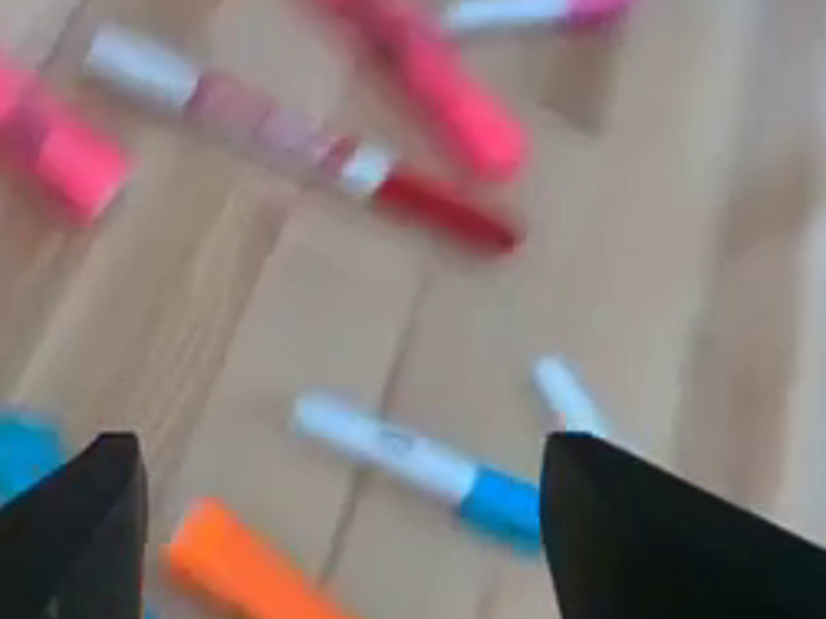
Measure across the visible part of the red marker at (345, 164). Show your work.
Physical size ≈ 13.6 cm
Edges: (90, 46), (514, 243)
Apparent size = sqrt((514 - 90)^2 + (243 - 46)^2) = 468 px
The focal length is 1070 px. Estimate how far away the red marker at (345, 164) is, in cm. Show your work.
Depth = focal length * physical size / apparent size = 1070 * 13.6 / 468 = 31.1 cm
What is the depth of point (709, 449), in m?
0.324
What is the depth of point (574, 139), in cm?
35.2
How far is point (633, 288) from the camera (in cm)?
33.7
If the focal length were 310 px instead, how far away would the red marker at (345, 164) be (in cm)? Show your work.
Depth = focal length * physical size / apparent size = 310 * 13.6 / 468 = 9.0 cm
